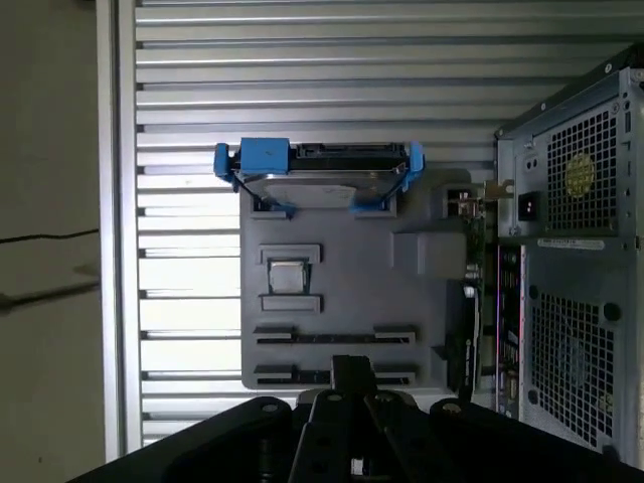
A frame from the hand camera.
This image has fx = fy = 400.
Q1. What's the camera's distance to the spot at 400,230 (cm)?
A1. about 37.0 centimeters

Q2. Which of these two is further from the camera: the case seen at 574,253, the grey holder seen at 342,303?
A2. the grey holder

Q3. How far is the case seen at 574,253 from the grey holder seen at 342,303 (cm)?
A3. about 19.0 centimeters

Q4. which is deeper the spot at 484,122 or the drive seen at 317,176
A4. the spot at 484,122

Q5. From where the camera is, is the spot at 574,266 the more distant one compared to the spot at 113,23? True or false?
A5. false

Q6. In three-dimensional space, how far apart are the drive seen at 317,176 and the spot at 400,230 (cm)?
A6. about 16.4 centimeters

